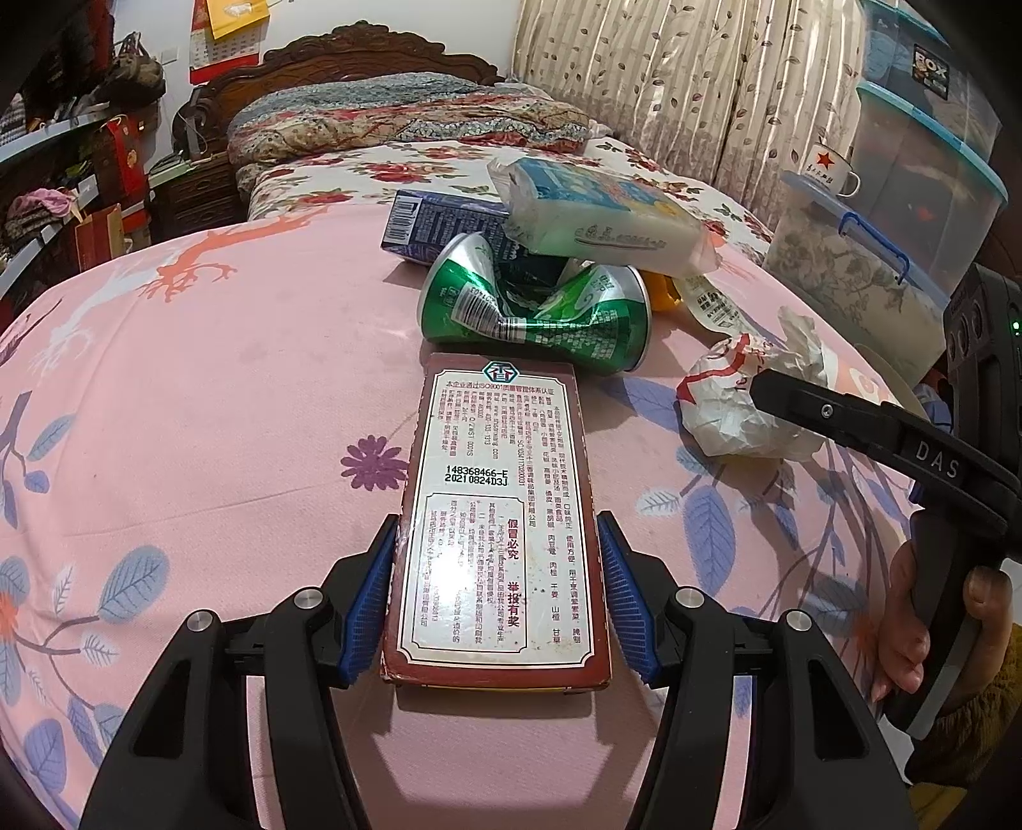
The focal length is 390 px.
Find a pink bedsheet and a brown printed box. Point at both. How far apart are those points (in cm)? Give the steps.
Pink bedsheet: at (223, 384), depth ≈ 16.2 cm
Brown printed box: at (501, 511), depth ≈ 11.4 cm
Offset in the image plane ≈ 14.8 cm
Depth offset = 16.2 - 11.4 = 4.8 cm
Straight-line distance = √(offset in the image plane² + depth offset²) = √(14.8² + 4.8²) = 15.6 cm
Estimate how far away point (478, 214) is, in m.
0.210
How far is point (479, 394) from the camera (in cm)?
14.5
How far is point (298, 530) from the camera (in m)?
0.123
